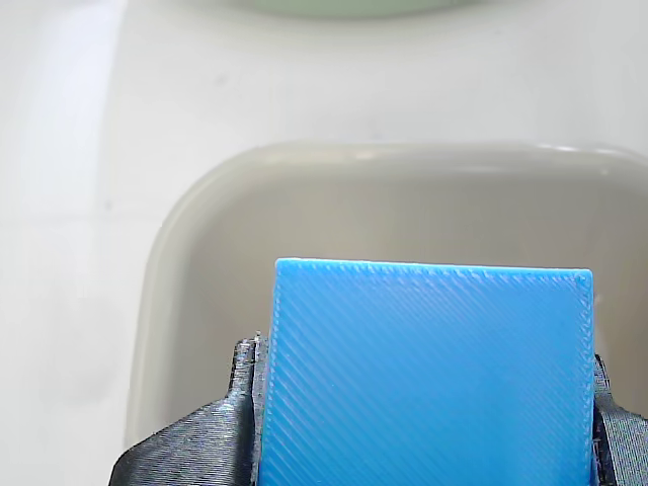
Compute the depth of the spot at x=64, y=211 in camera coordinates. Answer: The image puts the spot at x=64, y=211 at a depth of 27.0 centimetres.
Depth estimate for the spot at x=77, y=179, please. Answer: From the lens, the spot at x=77, y=179 is about 27.4 centimetres away.
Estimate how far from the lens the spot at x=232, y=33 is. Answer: The estimated depth of the spot at x=232, y=33 from the camera is 29.4 centimetres.
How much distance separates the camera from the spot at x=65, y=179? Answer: The range from the camera to the spot at x=65, y=179 is 27.5 centimetres.
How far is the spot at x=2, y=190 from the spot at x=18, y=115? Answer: The spot at x=2, y=190 and the spot at x=18, y=115 sit about 3.9 centimetres from each other.
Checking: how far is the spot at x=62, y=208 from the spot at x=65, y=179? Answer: The distance separating the spot at x=62, y=208 and the spot at x=65, y=179 is roughly 1.3 centimetres.
